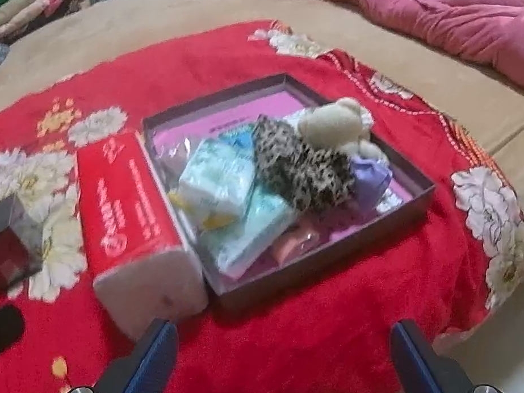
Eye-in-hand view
Could you estimate how far the red floral blanket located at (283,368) is from the camera, in millimeters? Just the number. 259
Measure longest side of the leopard-print cloth. In millimeters, please. Just the number. 93
depth from camera for the cream plush toy
In millimeters, please. Just the number. 300
